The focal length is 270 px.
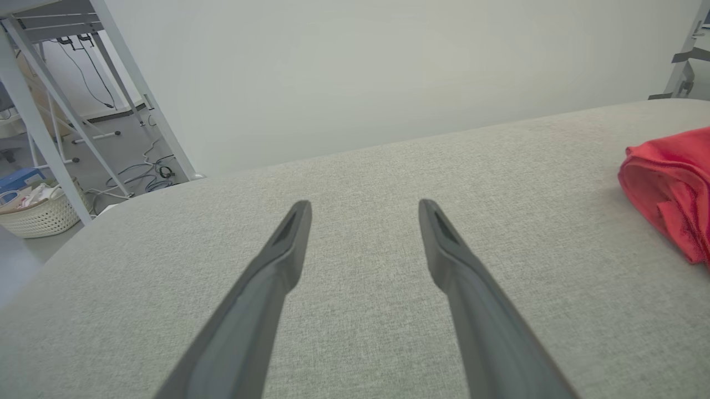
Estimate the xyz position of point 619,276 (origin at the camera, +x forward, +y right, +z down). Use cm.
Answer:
(18.6, 18.9, 6.2)

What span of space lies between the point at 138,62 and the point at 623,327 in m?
0.81

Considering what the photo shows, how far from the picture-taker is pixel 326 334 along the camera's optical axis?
186mm

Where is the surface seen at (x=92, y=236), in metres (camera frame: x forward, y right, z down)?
(0.347, -0.350, 0.063)

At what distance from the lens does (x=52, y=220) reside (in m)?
1.00

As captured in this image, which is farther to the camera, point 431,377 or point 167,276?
point 167,276

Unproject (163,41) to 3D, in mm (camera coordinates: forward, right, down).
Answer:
(526, -382, -298)

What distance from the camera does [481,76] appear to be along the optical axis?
583 millimetres

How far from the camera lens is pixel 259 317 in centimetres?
6.4

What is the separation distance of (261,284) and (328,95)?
0.58 m

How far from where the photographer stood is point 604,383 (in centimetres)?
14.1

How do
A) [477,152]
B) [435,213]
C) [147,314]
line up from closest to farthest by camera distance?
1. [435,213]
2. [147,314]
3. [477,152]

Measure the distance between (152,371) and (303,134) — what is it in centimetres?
54.0

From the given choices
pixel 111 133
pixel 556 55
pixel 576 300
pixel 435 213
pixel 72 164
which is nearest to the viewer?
pixel 435 213

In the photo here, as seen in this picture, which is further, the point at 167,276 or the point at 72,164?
the point at 72,164

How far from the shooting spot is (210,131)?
0.65 metres

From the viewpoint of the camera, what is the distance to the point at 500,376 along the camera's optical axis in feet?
0.17

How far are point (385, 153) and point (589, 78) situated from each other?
552 millimetres

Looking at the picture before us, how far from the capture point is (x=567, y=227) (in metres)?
0.23

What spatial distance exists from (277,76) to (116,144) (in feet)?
6.62

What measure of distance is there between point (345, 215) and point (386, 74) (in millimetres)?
410

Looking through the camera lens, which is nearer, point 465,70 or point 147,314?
point 147,314

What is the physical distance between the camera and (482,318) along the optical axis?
62mm
